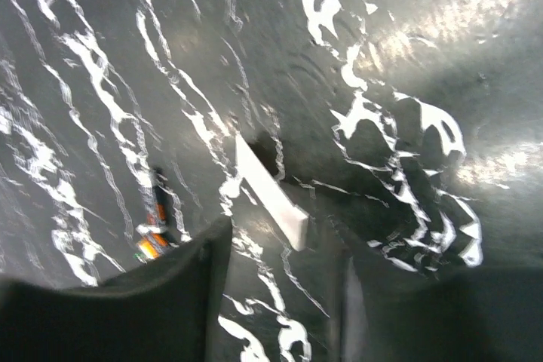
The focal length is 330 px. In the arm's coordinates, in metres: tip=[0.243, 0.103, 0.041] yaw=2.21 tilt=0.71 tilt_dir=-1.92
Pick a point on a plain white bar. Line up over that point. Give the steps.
Plain white bar: pixel (288, 214)
Going straight down, the gripper lands at: (285, 214)
Gap right in the image ≈ 0.001 m
Gap up in the image ≈ 0.000 m
Image right, in the arm's axes = (cos(yaw), sin(yaw)) = (cos(2.21), sin(2.21)) = (-0.597, 0.803)
Image up, in the arm's axes = (-sin(yaw), cos(yaw)) = (-0.803, -0.597)
Move = gap right × image right + gap up × image up = 0.001 × (-0.597, 0.803) + 0.000 × (-0.803, -0.597) = (-0.001, 0.001) m
Target = tip + move = (0.243, 0.103) + (-0.001, 0.001) = (0.242, 0.104) m
Length of the move = √((-0.001)² + 0.001²) = 0.001 m
Lined up to begin with (within 0.02 m)? 0.001 < 0.02, so yes
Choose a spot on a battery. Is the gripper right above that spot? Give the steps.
Battery: pixel (154, 197)
Going straight down, the gripper lands at: (285, 214)
Gap right in the image ≈ -0.108 m
Gap up in the image ≈ -0.013 m, after correcting for the viewing angle (in raw pixels, the point is above the landing spot)
Image right, in the arm's axes = (cos(yaw), sin(yaw)) = (cos(2.21), sin(2.21)) = (-0.597, 0.803)
Image up, in the arm's axes = (-sin(yaw), cos(yaw)) = (-0.803, -0.597)
Move = gap right × image right + gap up × image up = -0.108 × (-0.597, 0.803) + (-0.013) × (-0.803, -0.597) = (0.075, -0.079) m
Target = tip + move = (0.243, 0.103) + (0.075, -0.079) = (0.318, 0.024) m
Length of the move = √(0.075² + (-0.079)²) = 0.109 m
Lined up (within 0.02 m)? 0.109 ≥ 0.02, so no
